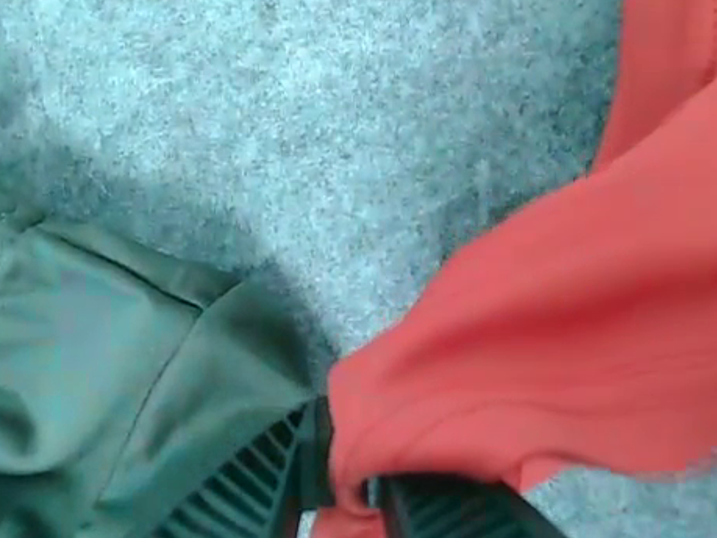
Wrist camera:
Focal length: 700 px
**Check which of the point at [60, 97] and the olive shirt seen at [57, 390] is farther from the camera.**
point at [60, 97]

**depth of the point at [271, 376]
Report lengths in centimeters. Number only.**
17.7

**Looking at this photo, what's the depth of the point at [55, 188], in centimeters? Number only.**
21.4

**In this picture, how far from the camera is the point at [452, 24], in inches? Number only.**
7.7

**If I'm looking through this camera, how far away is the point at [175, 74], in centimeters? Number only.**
20.8

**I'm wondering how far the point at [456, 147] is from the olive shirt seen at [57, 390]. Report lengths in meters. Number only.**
0.123

